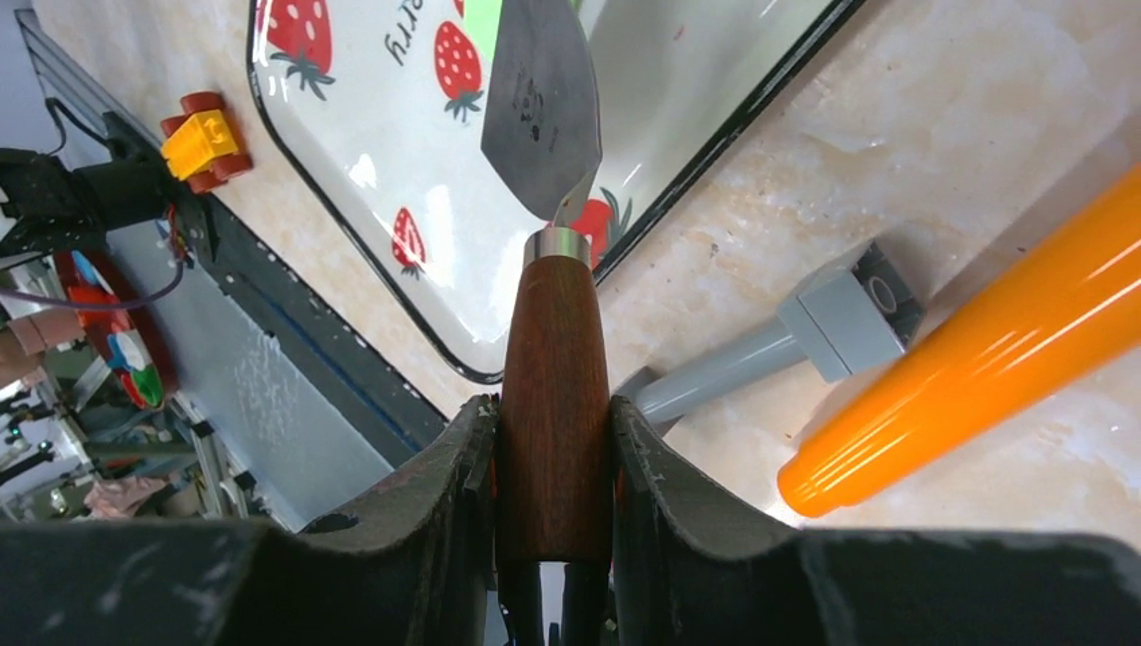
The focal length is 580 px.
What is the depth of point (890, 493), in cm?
23.4
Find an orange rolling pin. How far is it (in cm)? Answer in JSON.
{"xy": [997, 365], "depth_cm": 16.2}
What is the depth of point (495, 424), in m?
0.12
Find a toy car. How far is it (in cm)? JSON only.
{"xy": [202, 133], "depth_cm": 43.4}
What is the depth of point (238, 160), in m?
0.46
